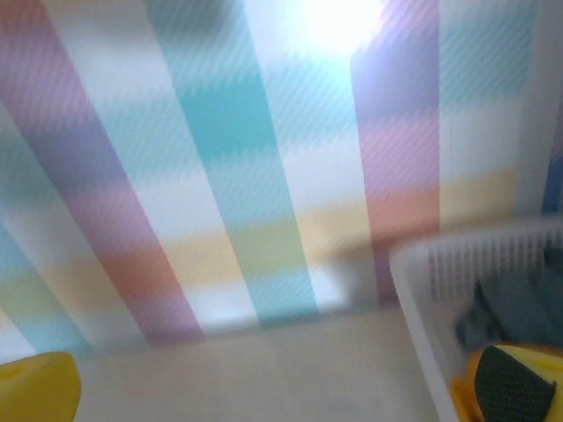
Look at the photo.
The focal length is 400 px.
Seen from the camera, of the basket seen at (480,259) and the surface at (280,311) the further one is the surface at (280,311).
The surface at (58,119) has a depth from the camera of 16.5 in.
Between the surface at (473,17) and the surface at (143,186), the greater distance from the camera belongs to the surface at (143,186).
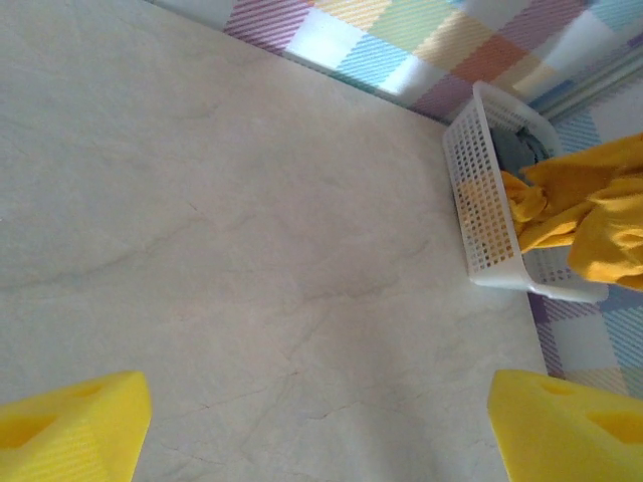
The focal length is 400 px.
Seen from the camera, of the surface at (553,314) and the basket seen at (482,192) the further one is the surface at (553,314).
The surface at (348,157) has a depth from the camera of 22.0 in.
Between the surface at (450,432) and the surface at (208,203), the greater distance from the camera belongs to the surface at (450,432).
